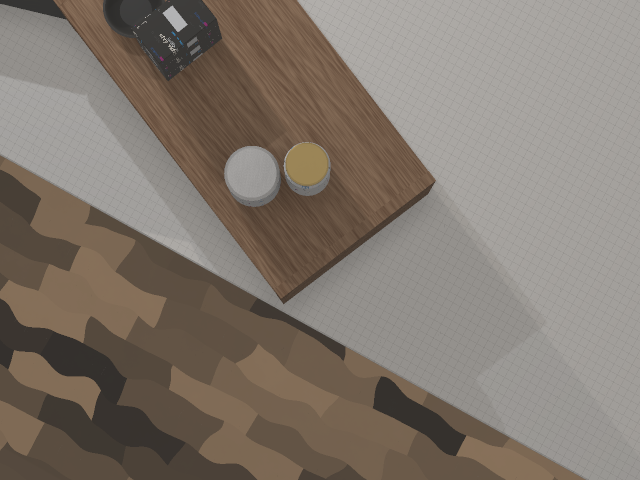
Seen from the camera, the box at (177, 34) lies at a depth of 2.9 metres.
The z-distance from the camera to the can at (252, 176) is 3.0 metres.
